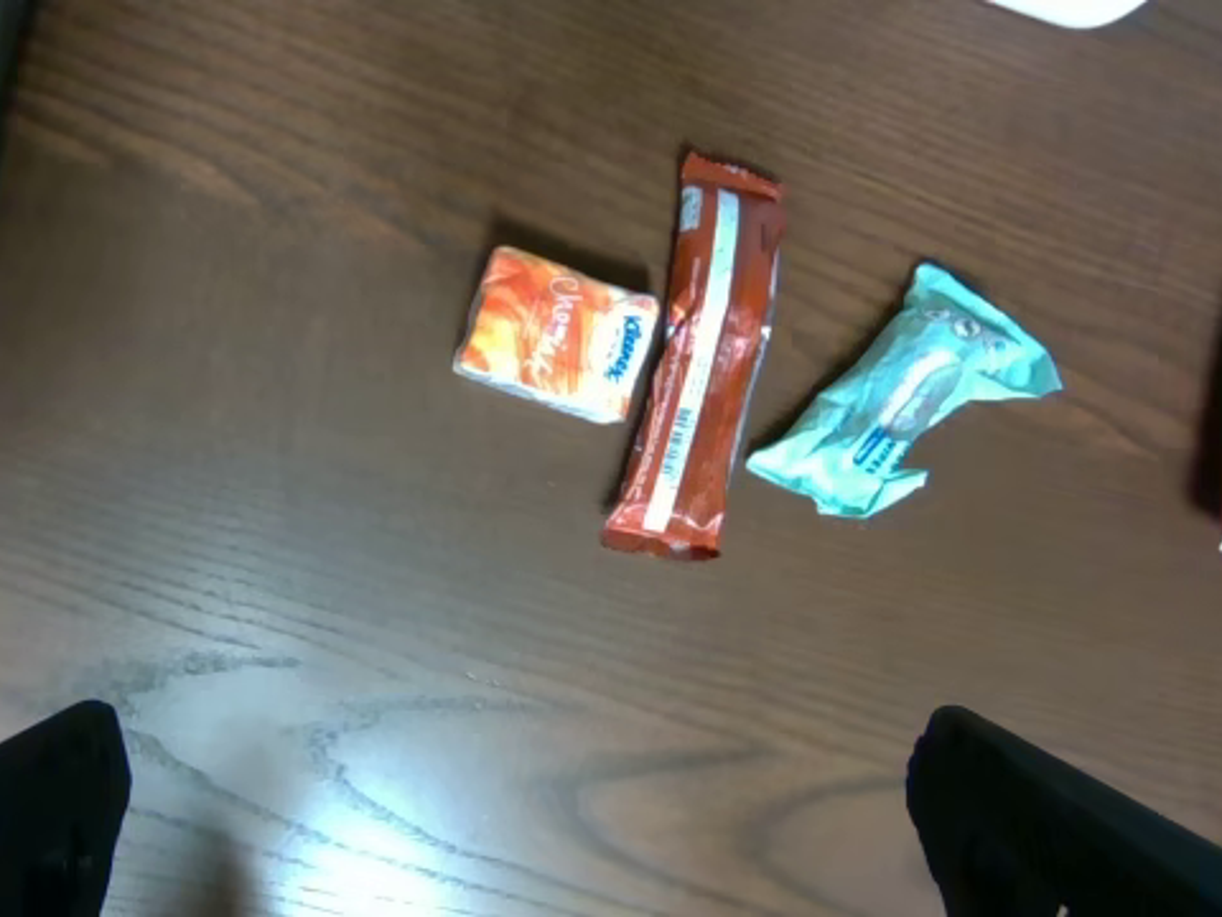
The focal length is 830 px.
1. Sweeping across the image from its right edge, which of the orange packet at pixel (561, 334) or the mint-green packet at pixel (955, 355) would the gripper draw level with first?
the mint-green packet
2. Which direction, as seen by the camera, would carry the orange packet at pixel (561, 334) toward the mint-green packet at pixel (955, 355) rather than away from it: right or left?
right
